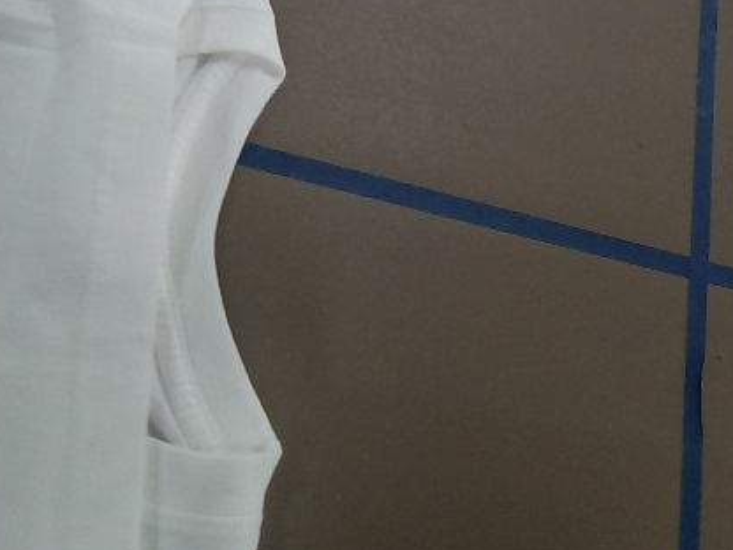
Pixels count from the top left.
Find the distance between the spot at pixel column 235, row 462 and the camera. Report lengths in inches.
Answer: 11.1 in
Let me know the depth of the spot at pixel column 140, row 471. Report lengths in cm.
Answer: 27.3 cm
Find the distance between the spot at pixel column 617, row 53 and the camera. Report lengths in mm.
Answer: 373 mm
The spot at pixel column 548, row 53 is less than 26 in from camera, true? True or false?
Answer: true
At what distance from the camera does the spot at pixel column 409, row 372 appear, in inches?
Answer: 12.3 in
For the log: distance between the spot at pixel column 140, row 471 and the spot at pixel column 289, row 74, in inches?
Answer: 6.3 in
